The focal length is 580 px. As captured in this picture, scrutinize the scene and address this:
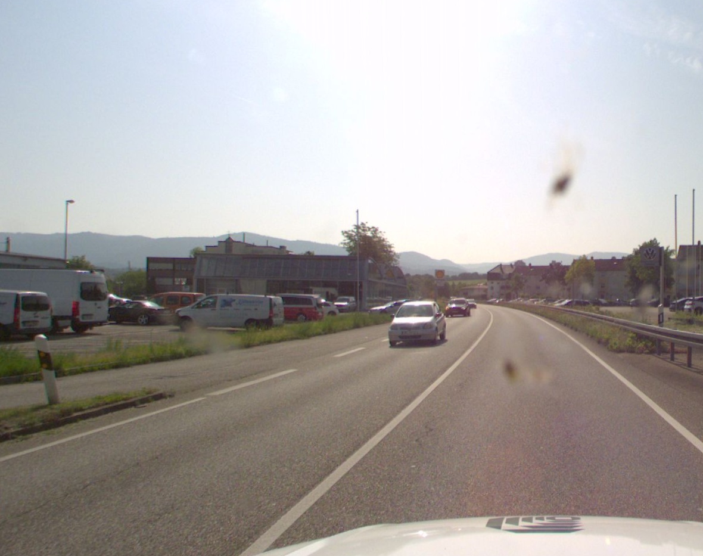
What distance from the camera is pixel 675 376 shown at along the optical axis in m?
9.76

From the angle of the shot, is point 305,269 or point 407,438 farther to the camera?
point 305,269

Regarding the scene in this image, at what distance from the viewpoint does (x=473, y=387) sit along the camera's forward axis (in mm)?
10040

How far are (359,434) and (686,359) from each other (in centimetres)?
1022

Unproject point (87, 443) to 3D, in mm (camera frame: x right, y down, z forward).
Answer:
(-2797, 1868, 7666)

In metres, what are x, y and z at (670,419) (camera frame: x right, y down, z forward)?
(3.84, 1.71, 6.26)

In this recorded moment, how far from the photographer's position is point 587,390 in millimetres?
8850

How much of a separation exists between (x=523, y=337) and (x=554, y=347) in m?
4.98

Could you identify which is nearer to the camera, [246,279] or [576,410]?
[576,410]

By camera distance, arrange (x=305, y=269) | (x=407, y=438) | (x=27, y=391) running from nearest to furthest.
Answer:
(x=407, y=438), (x=27, y=391), (x=305, y=269)

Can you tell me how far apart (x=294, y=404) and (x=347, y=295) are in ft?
211

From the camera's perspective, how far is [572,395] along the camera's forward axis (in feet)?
27.8

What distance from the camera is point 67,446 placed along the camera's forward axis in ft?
24.9

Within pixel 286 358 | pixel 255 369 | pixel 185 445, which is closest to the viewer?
pixel 185 445

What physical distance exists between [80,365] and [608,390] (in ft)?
42.8

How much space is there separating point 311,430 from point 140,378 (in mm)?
8508

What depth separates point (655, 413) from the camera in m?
6.72

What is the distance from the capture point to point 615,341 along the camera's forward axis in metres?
15.3

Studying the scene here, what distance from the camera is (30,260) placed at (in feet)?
217

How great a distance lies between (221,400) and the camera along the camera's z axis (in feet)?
34.0

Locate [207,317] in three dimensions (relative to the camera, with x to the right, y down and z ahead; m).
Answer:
(-6.48, 1.97, 31.56)

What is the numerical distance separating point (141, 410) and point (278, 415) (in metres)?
2.41
